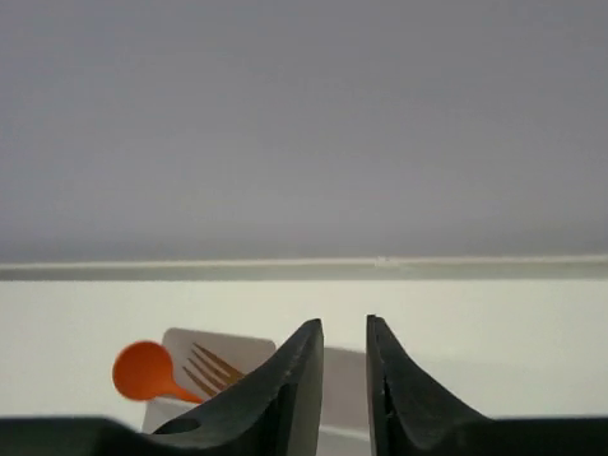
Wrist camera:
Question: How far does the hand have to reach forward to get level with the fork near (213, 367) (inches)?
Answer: 3.6 in

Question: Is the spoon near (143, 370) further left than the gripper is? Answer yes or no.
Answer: Yes

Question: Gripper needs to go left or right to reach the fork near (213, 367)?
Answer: Left

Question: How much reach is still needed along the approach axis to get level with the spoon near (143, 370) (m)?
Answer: 0.085 m

